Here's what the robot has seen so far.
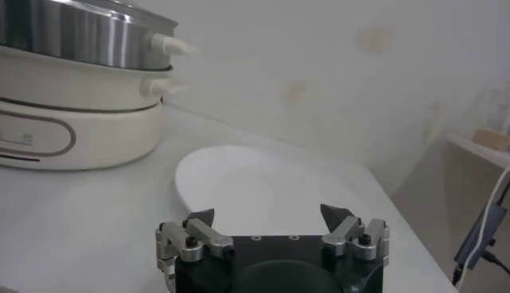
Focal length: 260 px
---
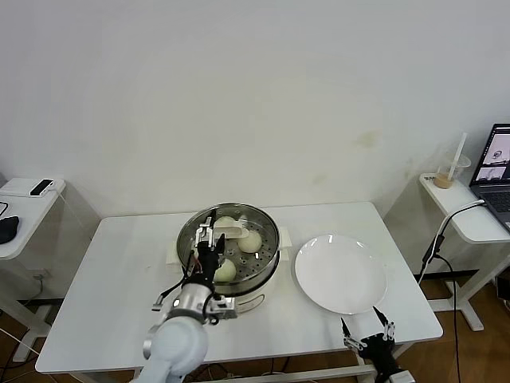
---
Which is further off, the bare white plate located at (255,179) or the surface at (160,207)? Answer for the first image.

The bare white plate located at (255,179).

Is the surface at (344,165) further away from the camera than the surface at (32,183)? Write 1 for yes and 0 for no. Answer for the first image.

1

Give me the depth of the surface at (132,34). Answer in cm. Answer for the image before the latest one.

33.1cm.

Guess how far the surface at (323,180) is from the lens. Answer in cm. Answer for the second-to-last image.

53.4cm.

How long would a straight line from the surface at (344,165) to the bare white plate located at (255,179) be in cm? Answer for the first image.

34.8cm.

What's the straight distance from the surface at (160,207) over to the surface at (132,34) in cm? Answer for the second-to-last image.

22.3cm.

